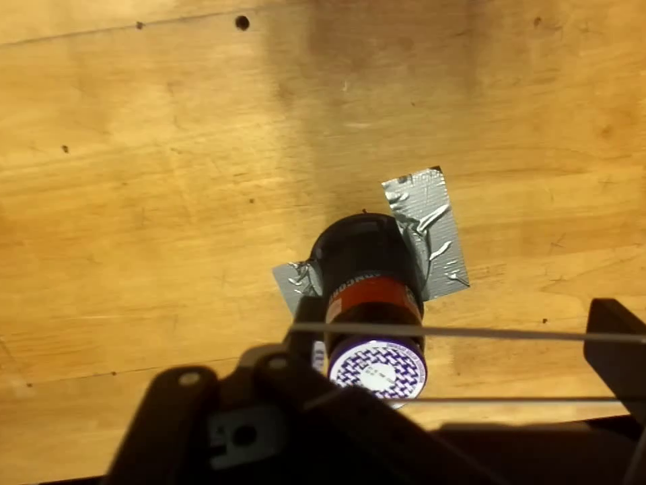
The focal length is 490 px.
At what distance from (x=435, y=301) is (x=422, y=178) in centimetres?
12.6

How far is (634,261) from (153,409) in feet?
1.484

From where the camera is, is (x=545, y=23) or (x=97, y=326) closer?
(x=545, y=23)

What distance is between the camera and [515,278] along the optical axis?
1.438 ft

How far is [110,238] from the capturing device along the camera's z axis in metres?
0.434

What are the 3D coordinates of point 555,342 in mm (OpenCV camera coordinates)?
(231, 99, 473)

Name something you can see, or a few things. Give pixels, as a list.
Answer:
- rubber band (502, 333)

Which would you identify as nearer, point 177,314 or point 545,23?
point 545,23

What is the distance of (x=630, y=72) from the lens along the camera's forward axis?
34.5 cm

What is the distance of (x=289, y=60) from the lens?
0.354m

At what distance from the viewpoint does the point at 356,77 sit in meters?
0.358

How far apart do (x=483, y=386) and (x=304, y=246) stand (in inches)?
9.78

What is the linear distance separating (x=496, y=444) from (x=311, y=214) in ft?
1.097

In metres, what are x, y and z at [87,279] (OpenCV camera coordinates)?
(-0.207, 0.033, 0.456)

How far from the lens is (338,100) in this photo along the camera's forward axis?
36.7 cm

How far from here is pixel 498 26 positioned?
1.099 ft

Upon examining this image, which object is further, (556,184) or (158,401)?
(556,184)

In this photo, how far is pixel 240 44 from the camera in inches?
13.81
